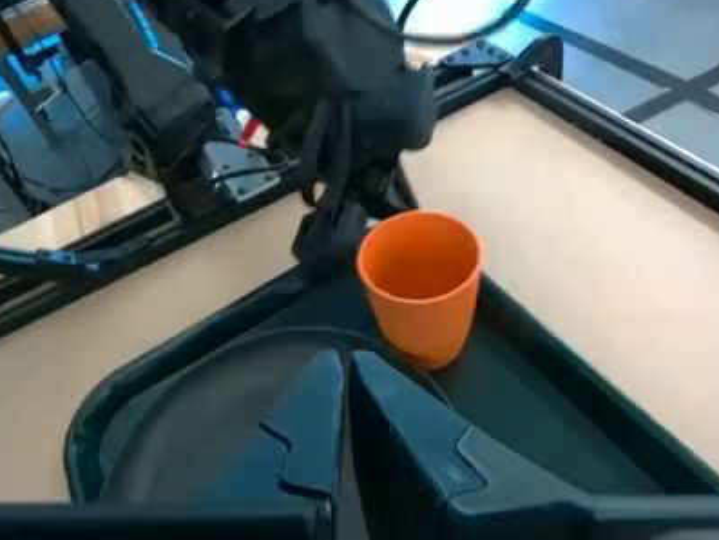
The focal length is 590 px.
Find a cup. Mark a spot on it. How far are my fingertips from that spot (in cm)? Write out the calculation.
Where the fingertips would meet: pixel (357, 384), depth ≈ 10.9 cm
Cup: pixel (421, 252), depth ≈ 42.3 cm
Ahead = object depth - fingertip depth = 42.3 - 10.9 = 31.4 cm
Right of the fingertips ≈ 7.6 cm
Down from the fingertips ≈ -4.0 cm
Distance = √(ahead² + right² + down²) = √(31.4² + 7.6² + (-4.0)²) = 32.6 cm
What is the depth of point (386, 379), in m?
0.092
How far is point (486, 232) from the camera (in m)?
0.522
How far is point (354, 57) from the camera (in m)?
0.343
